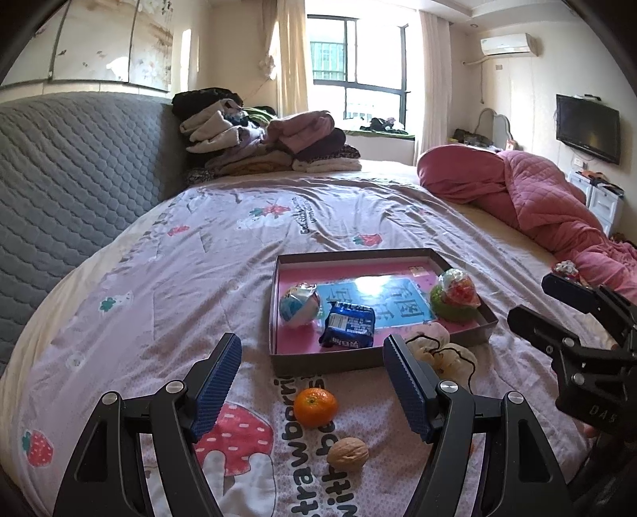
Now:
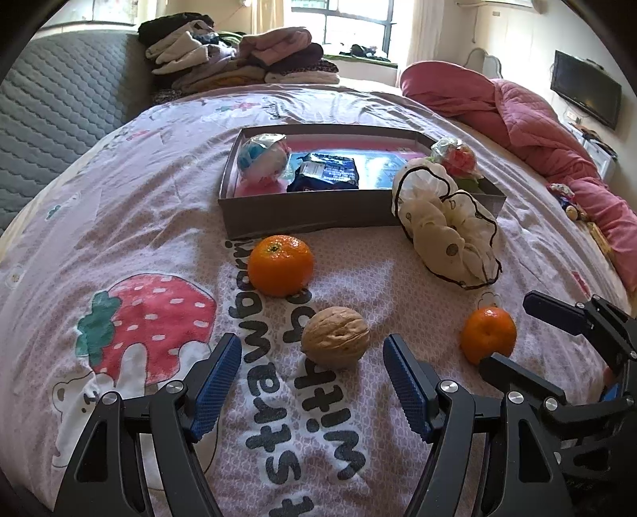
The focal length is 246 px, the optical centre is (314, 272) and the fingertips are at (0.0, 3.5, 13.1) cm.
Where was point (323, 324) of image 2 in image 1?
[340, 450]
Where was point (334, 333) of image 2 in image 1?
[346, 455]
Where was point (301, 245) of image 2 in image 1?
[329, 397]
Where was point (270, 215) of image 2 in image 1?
[307, 363]
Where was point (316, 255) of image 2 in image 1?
[339, 398]
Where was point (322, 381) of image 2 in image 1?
[338, 477]
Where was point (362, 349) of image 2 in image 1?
[363, 461]
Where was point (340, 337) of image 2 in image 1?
[350, 457]
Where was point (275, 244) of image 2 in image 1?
[312, 397]
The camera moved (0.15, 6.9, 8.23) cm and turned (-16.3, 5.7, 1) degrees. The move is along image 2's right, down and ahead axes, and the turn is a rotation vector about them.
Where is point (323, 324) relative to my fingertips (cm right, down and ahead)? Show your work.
Match in image 1: (340, 450)
Lens distortion: too large to triangulate
Estimated depth ≈ 11.7 cm
Right of the camera = (x - centre x) × depth / focal length = (323 - 314) × 11.7 / 246 = 0.4 cm
Down from the camera = (y - centre y) × depth / focal length = (324 - 272) × 11.7 / 246 = 2.5 cm
From the fingertips = (right, down, depth) - fingertips = (0.4, 2.5, 11.7) - (0.0, 3.5, 13.1) = (0.4, -1.0, -1.4) cm
If I closed now, would that point be between the fingertips? maybe
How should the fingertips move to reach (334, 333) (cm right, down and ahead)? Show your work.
Match in image 1: (346, 455)
Lens distortion: too large to triangulate
Estimated depth ≈ 11.4 cm
Right of the camera = (x - centre x) × depth / focal length = (334 - 314) × 11.4 / 246 = 0.9 cm
Down from the camera = (y - centre y) × depth / focal length = (333 - 272) × 11.4 / 246 = 2.8 cm
From the fingertips = (right, down, depth) - fingertips = (0.9, 2.8, 11.4) - (0.0, 3.5, 13.1) = (0.9, -0.7, -1.7) cm
If I closed now, would that point be between the fingertips? maybe
